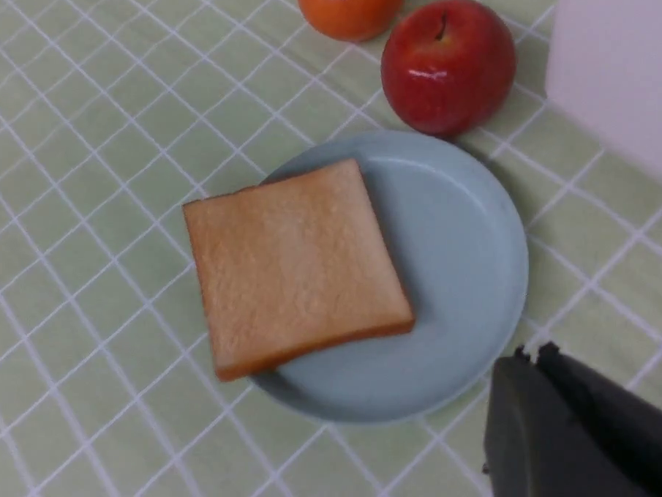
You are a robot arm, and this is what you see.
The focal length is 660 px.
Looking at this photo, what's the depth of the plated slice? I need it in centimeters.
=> 41
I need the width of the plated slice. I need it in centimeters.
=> 12
